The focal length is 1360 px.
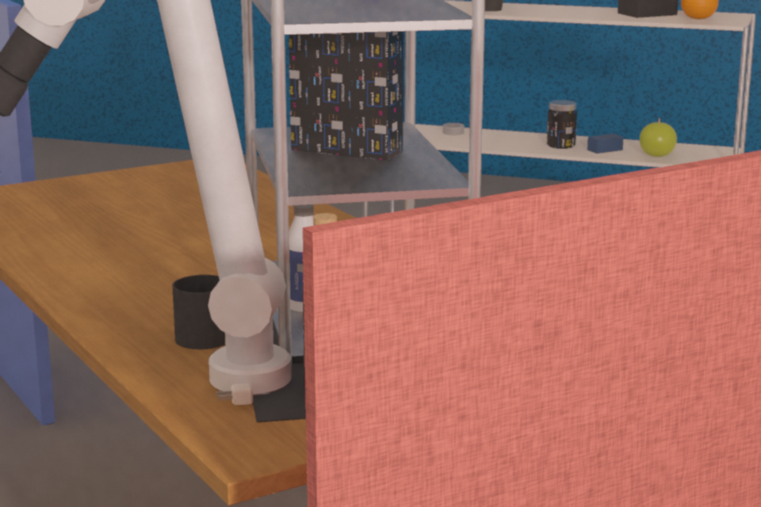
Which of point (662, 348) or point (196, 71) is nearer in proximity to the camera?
point (662, 348)

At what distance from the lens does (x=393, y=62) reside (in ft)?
6.352

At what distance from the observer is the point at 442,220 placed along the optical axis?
4.213 ft

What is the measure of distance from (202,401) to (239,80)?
4.036m

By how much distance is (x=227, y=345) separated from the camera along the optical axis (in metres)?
1.762

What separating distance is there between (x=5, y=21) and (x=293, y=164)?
4.114 feet

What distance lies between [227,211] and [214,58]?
0.191m

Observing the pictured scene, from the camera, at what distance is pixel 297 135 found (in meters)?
2.010

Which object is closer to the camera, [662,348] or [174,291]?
[662,348]

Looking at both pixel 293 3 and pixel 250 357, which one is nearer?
pixel 250 357

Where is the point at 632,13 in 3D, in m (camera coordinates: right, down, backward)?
(0.561, -0.536, -3.021)

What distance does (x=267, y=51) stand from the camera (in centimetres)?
556.9

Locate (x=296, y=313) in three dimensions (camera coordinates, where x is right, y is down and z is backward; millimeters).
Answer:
(-123, 88, -2001)

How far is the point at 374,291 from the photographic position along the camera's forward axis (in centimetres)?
126.5

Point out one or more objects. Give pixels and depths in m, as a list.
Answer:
- charger (238, 394): 1.709 m
- mug (195, 313): 1.885 m

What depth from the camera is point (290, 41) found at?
6.464 feet

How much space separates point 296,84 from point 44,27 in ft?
1.354

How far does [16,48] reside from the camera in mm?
1713
